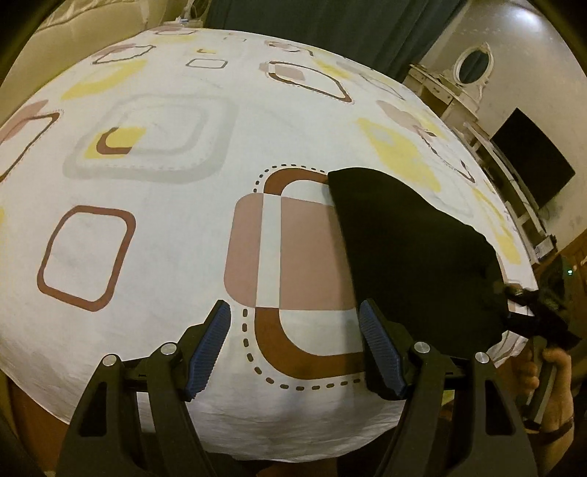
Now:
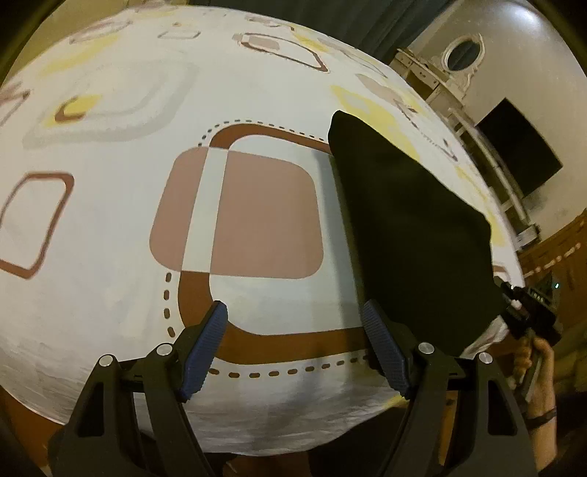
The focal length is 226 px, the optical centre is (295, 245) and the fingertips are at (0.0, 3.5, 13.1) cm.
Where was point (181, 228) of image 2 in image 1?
[251, 269]
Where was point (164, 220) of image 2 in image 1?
[235, 263]
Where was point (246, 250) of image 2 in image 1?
[307, 288]
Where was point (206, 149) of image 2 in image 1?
[261, 195]
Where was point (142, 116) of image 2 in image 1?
[193, 158]
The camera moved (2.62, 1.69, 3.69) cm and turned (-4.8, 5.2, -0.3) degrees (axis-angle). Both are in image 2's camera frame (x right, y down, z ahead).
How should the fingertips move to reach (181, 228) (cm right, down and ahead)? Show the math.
In image 1: (251, 269)
Lens distortion: too large to triangulate
Depth ≈ 14.1 cm
Right of the camera ≈ -7.9 cm
Down from the camera ≈ -1.2 cm
Offset = (right, down, depth) - fingertips = (-7.9, -1.2, 14.1) - (0.0, 3.5, 13.1) = (-7.9, -4.7, 1.0) cm
Between the fingers? no
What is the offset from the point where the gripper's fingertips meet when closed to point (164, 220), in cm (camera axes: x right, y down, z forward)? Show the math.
In image 1: (235, 263)
Lens distortion: too large to triangulate
Depth ≈ 13.8 cm
Right of the camera ≈ -9.1 cm
Down from the camera ≈ -1.7 cm
Offset = (right, down, depth) - fingertips = (-9.1, -1.7, 13.8) - (0.0, 3.5, 13.1) = (-9.1, -5.2, 0.7) cm
Between the fingers? no
